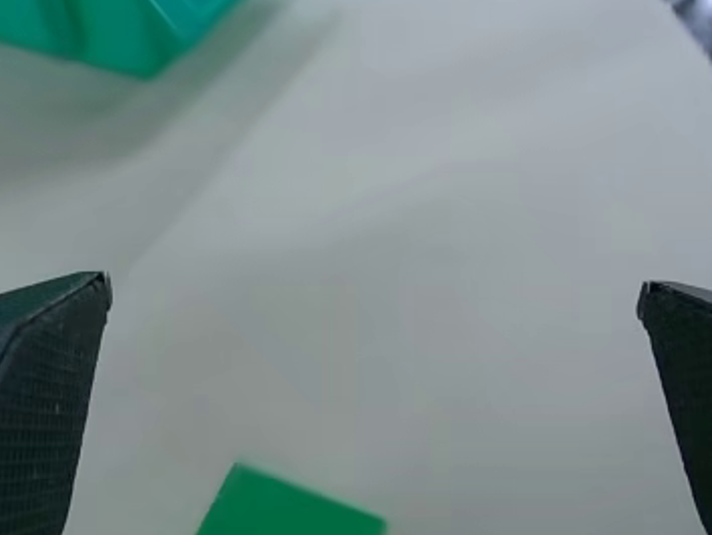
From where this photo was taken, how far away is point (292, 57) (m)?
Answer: 0.31 m.
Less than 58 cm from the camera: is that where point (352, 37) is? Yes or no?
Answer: Yes.
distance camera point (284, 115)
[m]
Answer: I'd say 0.29 m.
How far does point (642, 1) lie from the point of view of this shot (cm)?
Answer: 36 cm.
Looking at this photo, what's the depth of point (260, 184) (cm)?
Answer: That's 26 cm.
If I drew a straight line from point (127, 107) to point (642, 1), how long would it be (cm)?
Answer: Roughly 23 cm.
